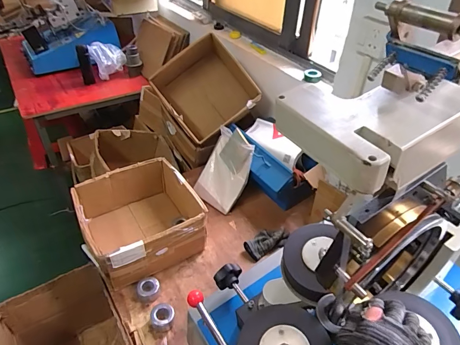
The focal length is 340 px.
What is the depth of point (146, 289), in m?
0.935
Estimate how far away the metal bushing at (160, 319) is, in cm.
89.5
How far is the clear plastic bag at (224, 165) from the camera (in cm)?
123.3
